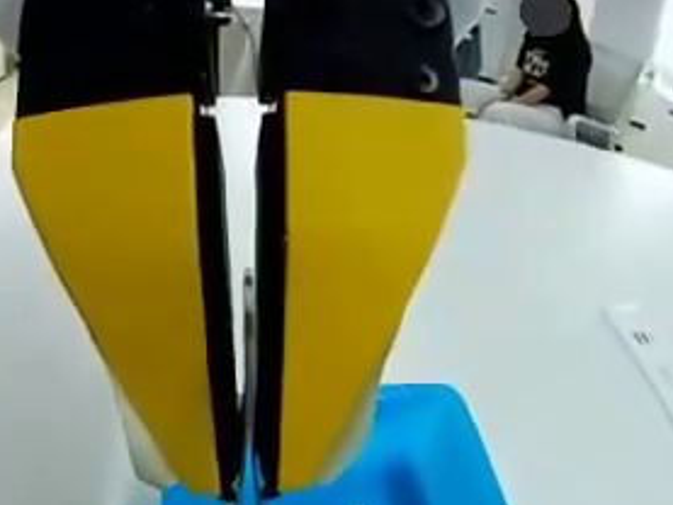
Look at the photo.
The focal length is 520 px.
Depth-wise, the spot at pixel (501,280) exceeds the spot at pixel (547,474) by 15cm.
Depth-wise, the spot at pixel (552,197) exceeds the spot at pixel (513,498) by 34cm.
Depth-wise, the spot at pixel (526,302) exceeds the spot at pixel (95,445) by 16cm.
